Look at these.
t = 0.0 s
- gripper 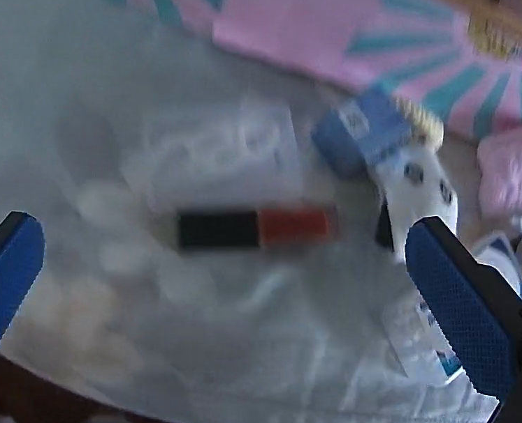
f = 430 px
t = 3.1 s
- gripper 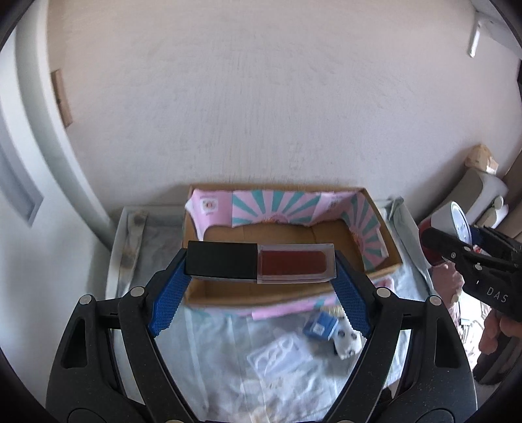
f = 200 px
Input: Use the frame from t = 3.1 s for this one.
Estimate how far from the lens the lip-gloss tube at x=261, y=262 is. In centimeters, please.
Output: 10.0 cm
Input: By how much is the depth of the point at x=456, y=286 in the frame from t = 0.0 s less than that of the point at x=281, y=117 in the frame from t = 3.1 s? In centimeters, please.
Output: 18.5 cm
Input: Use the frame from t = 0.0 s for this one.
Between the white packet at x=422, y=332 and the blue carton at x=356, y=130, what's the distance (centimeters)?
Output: 11.9 cm
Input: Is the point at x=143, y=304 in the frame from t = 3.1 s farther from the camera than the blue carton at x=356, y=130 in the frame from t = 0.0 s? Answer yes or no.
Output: No
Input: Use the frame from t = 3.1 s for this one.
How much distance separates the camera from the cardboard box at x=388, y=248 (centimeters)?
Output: 27.0 cm
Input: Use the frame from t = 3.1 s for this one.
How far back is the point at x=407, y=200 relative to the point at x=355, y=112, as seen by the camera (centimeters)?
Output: 12.4 cm
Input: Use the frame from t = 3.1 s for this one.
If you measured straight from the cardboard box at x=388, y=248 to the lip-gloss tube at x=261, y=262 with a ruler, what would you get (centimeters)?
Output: 26.9 cm
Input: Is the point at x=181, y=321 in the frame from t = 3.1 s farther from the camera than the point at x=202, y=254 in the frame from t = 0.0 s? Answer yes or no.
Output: Yes
